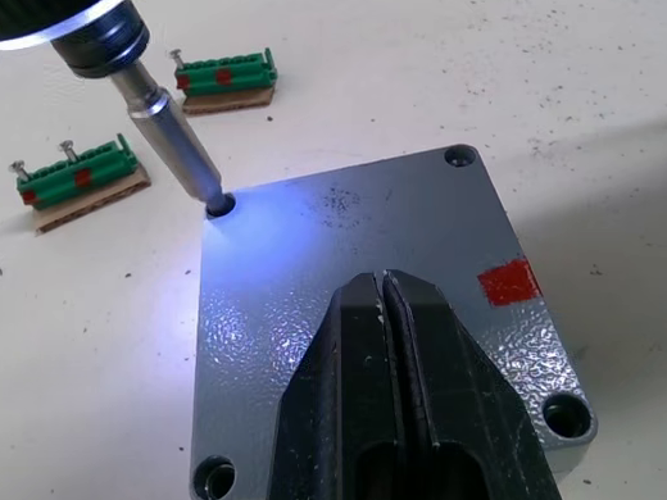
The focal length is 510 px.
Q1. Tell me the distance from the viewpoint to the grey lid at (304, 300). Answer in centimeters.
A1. 10.8 centimeters.

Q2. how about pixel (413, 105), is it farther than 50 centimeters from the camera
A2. Nope

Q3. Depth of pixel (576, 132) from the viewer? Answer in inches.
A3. Looks like 8.0 inches.

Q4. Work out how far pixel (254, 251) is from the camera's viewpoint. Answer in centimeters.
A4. The camera is 11.7 centimeters from pixel (254, 251).

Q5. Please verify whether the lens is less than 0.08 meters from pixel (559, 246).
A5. Nope

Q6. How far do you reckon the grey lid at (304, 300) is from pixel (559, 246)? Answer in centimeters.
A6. Just about 10.6 centimeters.

